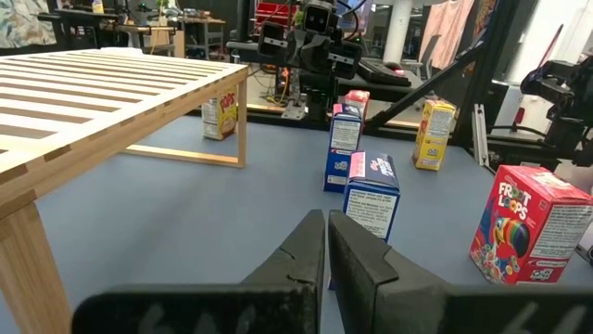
| forward gap from the jaw tips along the approach axis to the red box at (536, 217) | 13.6 cm |
| the blue box at (346, 121) left/right of gripper | right |
| viewer distance to the blue box at (346, 121) | 41.8 cm |
| the red box at (536, 217) left or right of hand | right |
